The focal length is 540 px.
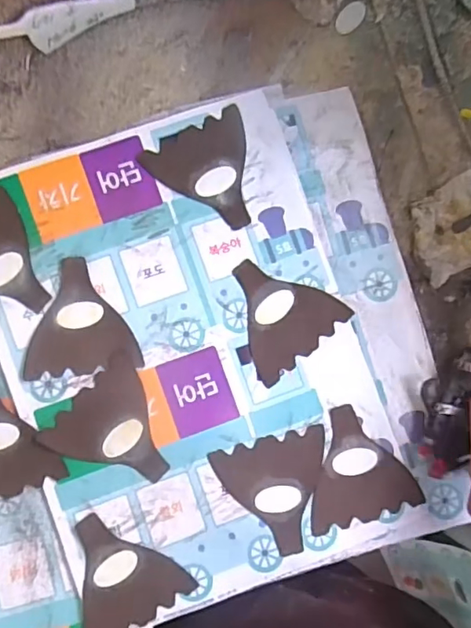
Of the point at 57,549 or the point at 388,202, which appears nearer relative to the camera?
the point at 57,549

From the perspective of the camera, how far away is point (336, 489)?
58.0 cm

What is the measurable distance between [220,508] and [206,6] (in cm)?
57.5

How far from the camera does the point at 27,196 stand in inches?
23.19

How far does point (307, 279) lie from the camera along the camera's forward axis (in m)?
0.604

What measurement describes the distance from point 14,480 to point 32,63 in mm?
464

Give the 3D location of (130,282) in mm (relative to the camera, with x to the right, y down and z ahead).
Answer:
(-115, -34, 591)

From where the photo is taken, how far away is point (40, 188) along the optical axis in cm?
58.9

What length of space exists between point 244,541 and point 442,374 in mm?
284

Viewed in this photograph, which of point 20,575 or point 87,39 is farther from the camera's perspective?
point 87,39

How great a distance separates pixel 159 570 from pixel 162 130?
47.7 centimetres

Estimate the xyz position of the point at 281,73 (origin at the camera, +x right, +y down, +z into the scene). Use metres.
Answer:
(0.054, -0.280, 0.630)

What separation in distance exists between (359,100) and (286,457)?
419 mm

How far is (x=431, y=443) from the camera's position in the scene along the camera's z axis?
1.864 ft

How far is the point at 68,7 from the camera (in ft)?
1.906

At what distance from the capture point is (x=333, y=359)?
596mm

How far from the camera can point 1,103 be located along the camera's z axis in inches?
23.87

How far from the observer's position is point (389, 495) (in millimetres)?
583

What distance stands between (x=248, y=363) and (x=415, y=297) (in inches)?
8.02

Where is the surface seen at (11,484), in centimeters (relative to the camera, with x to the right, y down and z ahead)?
(-23.9, 18.2, 56.8)
